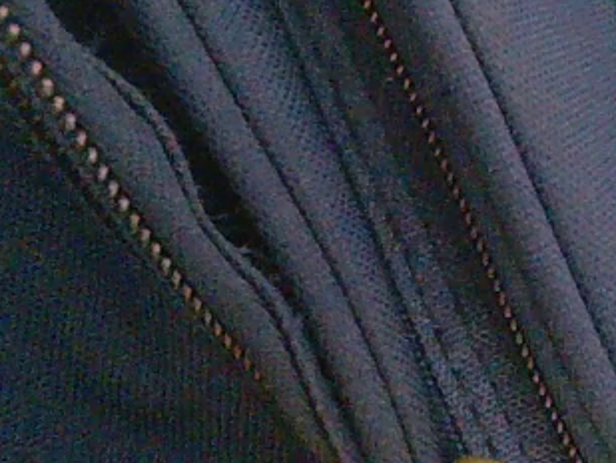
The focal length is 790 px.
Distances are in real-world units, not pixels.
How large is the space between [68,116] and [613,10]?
2.47 inches

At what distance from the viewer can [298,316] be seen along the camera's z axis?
8.0 cm

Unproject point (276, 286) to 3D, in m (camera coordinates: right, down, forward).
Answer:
(-0.003, 0.005, 0.079)

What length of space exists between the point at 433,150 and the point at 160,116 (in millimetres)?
28

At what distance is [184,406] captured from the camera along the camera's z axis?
95 millimetres

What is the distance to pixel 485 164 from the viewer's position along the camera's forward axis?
7.9cm

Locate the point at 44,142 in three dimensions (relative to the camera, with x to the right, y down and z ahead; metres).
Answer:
(-0.024, -0.008, 0.077)

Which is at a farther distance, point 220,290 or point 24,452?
point 24,452

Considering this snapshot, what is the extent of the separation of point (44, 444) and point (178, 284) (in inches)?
1.27

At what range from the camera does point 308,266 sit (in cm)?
7.8

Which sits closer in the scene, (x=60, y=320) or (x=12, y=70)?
(x=12, y=70)

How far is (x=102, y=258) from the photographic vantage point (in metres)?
0.09

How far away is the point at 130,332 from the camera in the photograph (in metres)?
0.10

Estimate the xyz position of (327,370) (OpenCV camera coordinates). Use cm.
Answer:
(0.2, 1.4, 8.0)

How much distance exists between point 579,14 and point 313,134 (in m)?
0.04

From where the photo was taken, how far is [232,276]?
0.08 metres

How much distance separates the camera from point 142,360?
95 mm

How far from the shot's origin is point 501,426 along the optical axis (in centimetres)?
8.6

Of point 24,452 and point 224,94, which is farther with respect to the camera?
point 24,452

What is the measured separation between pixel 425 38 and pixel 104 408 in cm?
5.7
